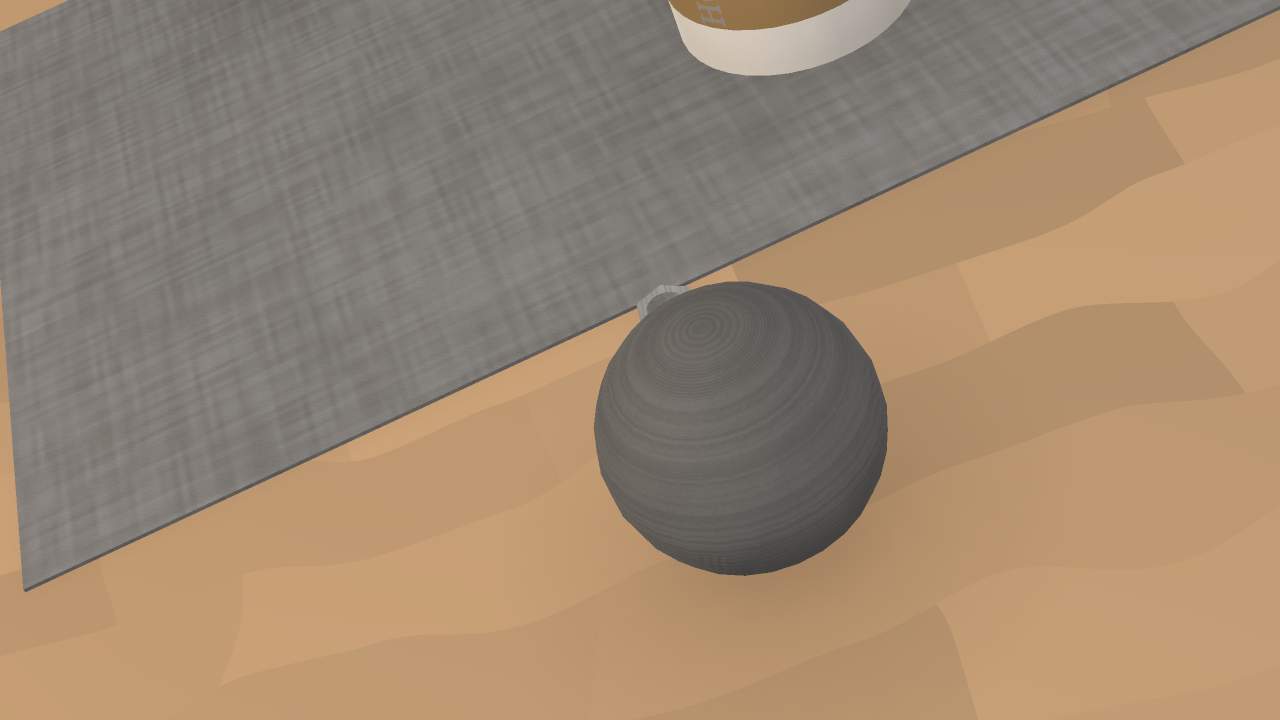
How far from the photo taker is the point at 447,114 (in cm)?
50.3

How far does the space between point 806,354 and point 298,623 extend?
0.134 m

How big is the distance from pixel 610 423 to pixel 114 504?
0.155 metres

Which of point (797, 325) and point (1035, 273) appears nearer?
point (797, 325)

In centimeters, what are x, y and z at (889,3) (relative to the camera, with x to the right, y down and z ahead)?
(6.4, -9.2, 46.6)

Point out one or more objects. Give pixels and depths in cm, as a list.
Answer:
- ball (741, 428): 32.3 cm

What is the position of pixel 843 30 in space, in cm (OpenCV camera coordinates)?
(5.2, -8.4, 46.2)

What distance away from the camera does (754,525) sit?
32.8 cm

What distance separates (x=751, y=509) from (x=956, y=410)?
69mm

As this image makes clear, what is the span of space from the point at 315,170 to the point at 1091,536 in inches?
9.96

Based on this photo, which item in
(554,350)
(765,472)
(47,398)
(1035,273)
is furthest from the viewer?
(47,398)

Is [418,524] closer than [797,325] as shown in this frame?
No

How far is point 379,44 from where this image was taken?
539mm

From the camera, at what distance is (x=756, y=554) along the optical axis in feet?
1.096

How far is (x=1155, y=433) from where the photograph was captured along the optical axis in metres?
0.356

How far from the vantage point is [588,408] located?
408mm

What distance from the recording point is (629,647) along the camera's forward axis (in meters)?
0.359

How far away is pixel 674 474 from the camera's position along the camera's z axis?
327mm
